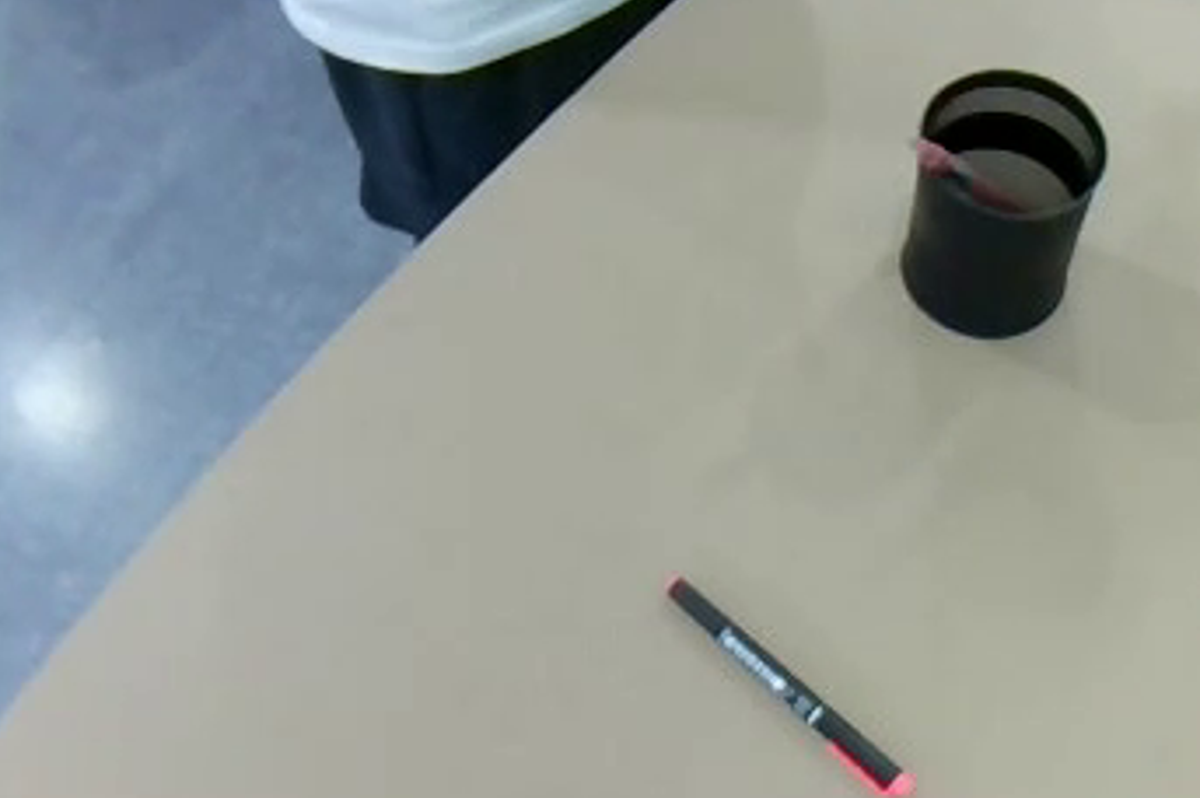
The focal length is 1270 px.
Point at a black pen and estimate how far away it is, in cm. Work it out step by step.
Pixel: (767, 670)
Endpoints: (669, 588), (907, 795)
Size in pixels = √((907 − 669)² + (795 − 588)²) = 315 px
Actual size ≈ 13.5 cm
Distance = focal length × actual size / size in pixels = 1270 × 13.5 / 315 = 54.4 cm
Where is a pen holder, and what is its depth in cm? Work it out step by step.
Pixel: (1009, 138)
Endpoints: (914, 191), (1084, 217)
Size in pixels = √((1084 − 914)² + (217 − 191)²) = 172 px
Actual size ≈ 7.5 cm
Distance = focal length × actual size / size in pixels = 1270 × 7.5 / 172 = 55.4 cm
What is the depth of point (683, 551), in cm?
56.4
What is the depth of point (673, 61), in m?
0.67
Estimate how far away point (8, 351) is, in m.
1.76
